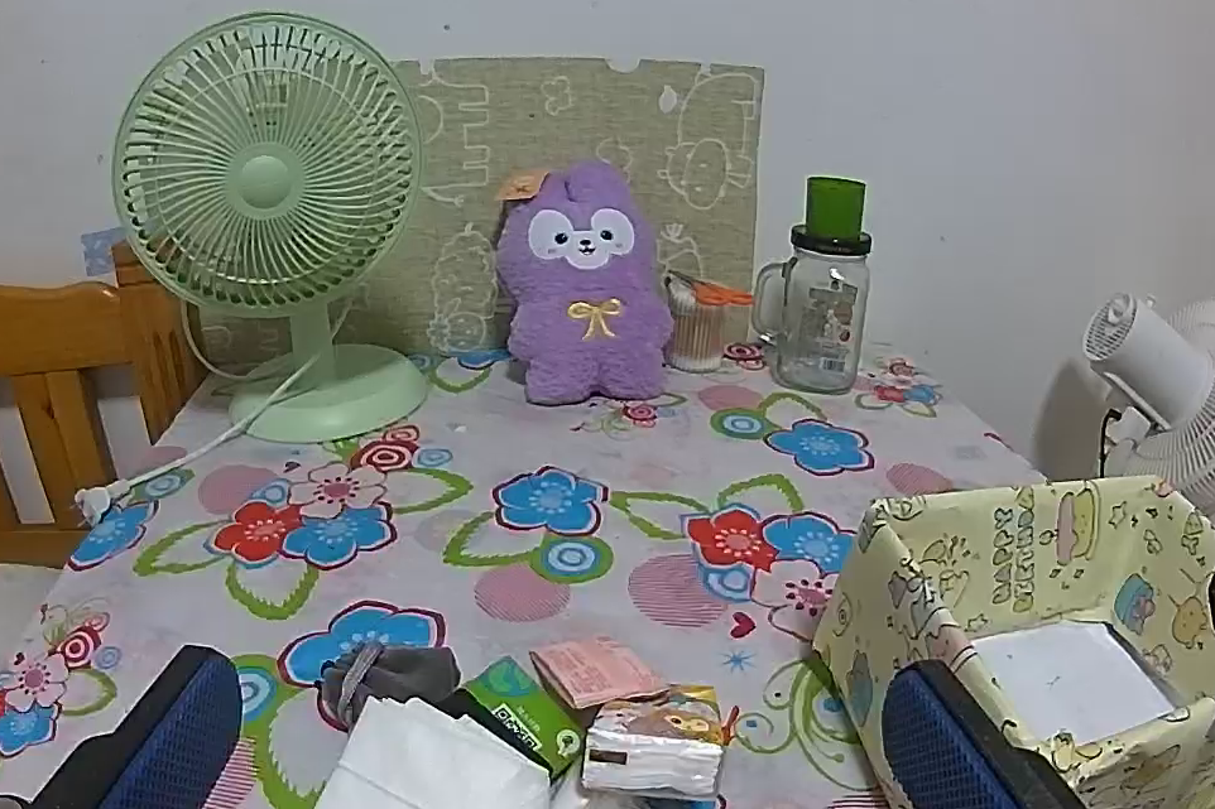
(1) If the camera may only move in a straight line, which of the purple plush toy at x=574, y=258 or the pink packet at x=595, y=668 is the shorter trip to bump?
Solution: The pink packet
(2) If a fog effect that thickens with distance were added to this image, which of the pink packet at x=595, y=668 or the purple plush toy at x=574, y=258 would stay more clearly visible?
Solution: The pink packet
